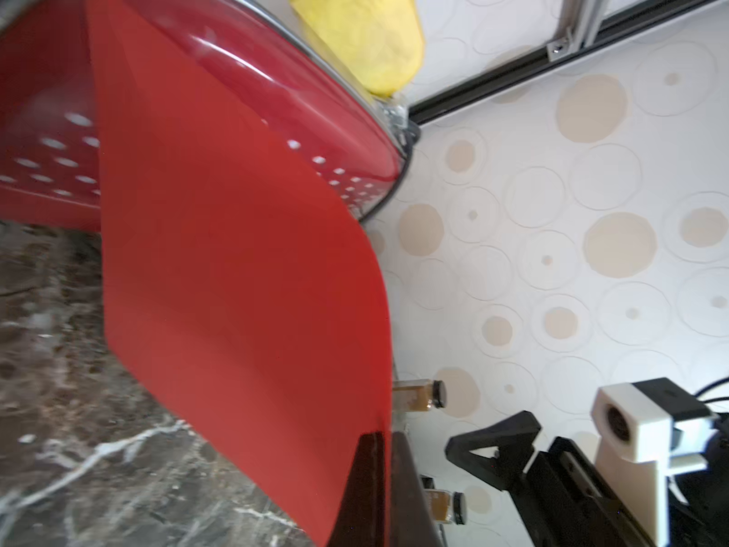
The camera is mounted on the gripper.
- What depth would a depth sensor at the camera report for pixel 170,522 in mm? Roughly is fine.
= 227
- What depth does the camera see pixel 100,274 at in mm? Roughly is fine.
= 219
- What's the distance from my viewpoint to pixel 420,197 in mm? Roughly is fine.
= 634
- Pixel 420,197 from pixel 536,409, distance in mm? Roughly is fine.
= 454
- Which one's further back, pixel 435,257 or pixel 190,436?
= pixel 435,257
- how far is it pixel 528,54 to pixel 435,257
Measure in mm. Roughly is fine.
= 367
- What distance separates pixel 528,54 from the camera in mm? Roughly is fine.
= 506
